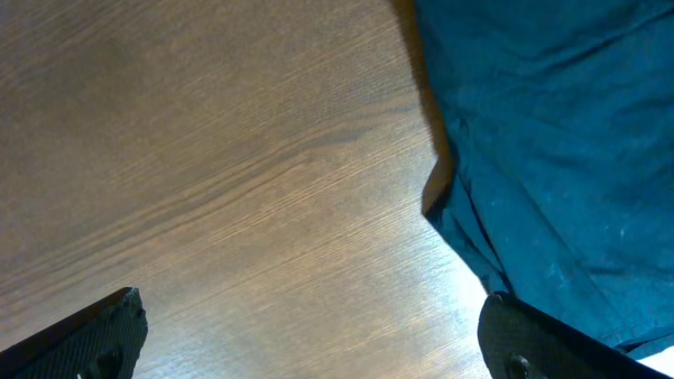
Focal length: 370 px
1. Check the distance from my fingertips to the navy cloth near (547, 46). (Unit: millimeters)
about 274 millimetres
